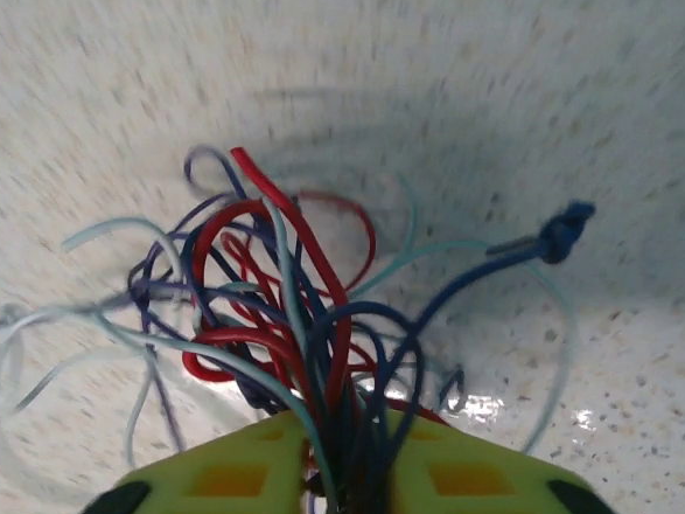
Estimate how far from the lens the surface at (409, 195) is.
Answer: It's 13.8 centimetres away.
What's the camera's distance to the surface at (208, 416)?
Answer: Maybe 16.7 centimetres.
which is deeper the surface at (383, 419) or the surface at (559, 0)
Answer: My answer is the surface at (559, 0).
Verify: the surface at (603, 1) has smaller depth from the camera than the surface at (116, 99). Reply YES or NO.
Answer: YES
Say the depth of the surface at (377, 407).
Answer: It's about 7.9 centimetres away.
